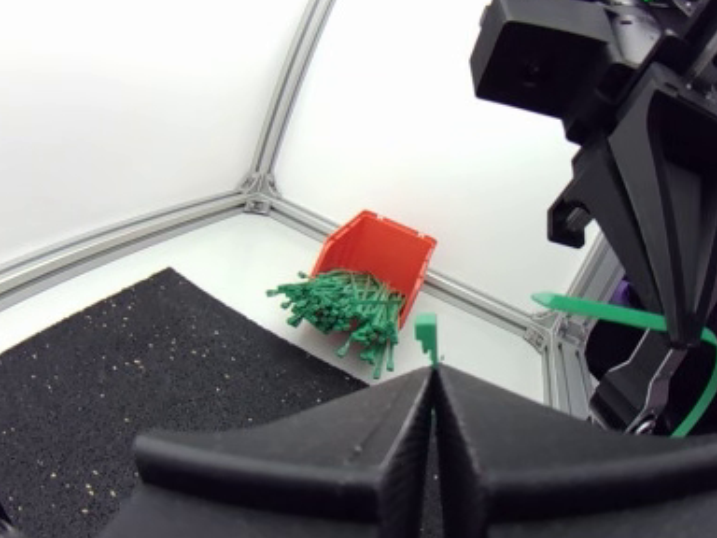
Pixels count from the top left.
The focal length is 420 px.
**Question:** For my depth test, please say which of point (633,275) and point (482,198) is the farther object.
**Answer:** Point (482,198) is more distant.

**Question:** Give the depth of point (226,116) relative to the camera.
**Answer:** It's 73.9 cm away.

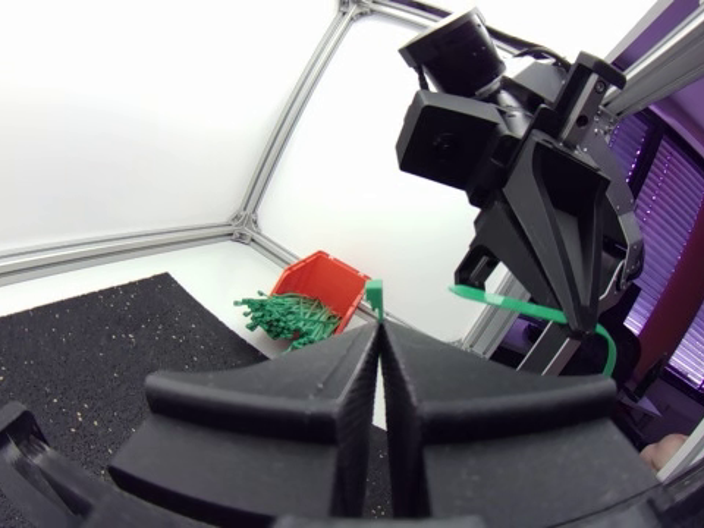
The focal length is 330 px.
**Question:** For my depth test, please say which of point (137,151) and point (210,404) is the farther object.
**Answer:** Point (137,151) is more distant.

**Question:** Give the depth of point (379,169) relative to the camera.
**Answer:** It's 80.8 cm away.

